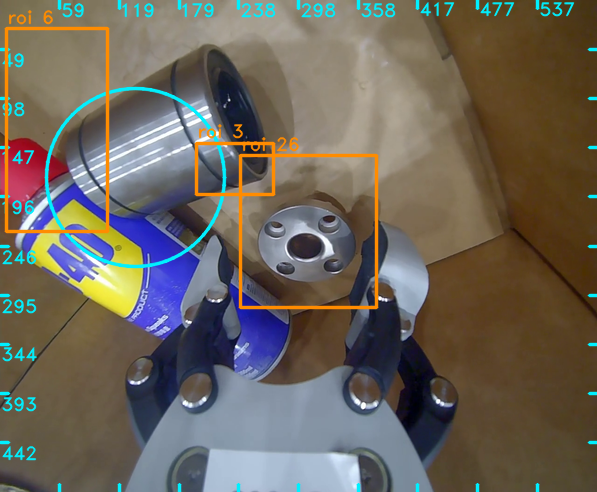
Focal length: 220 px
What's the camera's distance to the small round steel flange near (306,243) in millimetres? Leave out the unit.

137

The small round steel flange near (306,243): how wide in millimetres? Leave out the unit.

55

